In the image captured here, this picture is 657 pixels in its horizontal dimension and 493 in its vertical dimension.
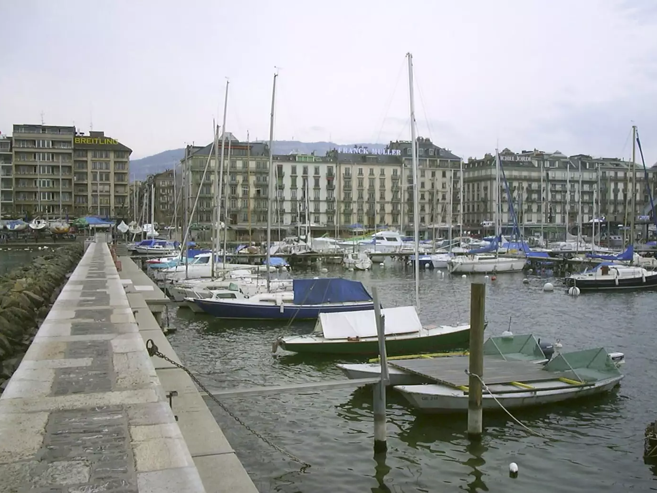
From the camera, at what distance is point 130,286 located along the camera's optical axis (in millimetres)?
31742

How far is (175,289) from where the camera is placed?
137 feet

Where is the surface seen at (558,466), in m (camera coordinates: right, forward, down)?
(5.21, 14.97, 4.98)

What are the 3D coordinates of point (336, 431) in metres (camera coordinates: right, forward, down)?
(0.21, 17.22, 4.77)

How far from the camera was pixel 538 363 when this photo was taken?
21030mm

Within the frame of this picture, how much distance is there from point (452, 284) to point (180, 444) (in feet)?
176

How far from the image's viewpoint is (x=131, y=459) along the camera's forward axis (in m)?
7.69

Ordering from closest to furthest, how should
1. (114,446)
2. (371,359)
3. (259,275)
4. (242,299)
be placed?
(114,446) < (371,359) < (242,299) < (259,275)

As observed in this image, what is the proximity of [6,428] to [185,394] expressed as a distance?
484 cm

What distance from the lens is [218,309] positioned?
35751 millimetres

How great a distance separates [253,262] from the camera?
79.5m

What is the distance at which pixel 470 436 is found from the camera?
16.1 meters

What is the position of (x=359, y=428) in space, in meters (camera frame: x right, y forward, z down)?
(0.81, 17.48, 4.77)

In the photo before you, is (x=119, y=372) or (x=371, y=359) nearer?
(x=119, y=372)

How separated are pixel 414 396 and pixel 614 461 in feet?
16.6

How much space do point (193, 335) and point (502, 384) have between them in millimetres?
17861

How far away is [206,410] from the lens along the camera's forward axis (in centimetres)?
1225

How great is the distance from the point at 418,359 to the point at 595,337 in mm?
14652

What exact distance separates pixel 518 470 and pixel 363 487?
359 cm

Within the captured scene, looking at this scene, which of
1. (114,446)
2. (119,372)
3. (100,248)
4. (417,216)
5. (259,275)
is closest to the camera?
(114,446)

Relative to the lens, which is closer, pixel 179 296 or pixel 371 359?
pixel 371 359

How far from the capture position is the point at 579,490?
45.0ft

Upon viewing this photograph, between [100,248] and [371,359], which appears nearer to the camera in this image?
[371,359]
